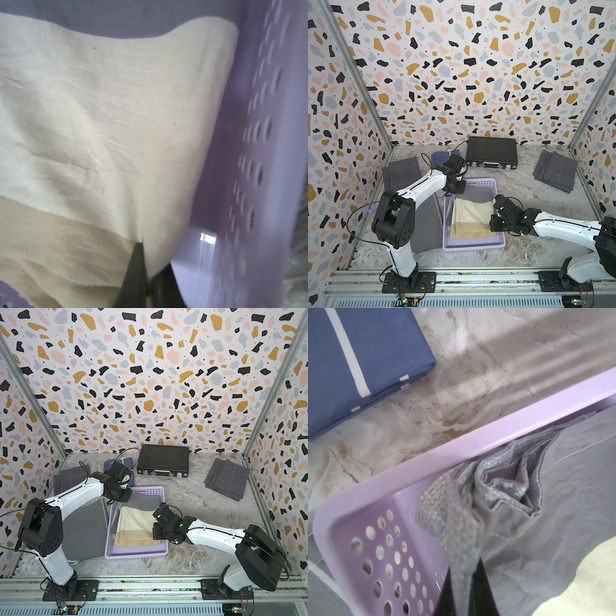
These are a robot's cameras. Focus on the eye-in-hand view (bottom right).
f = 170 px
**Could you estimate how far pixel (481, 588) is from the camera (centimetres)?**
about 7 cm

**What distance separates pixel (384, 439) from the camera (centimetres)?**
about 16 cm

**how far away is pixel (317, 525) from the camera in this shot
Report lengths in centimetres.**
about 9 cm

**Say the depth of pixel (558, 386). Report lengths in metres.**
about 0.16 m

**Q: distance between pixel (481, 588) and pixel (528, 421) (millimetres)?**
about 76 mm

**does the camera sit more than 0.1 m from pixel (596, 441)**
yes

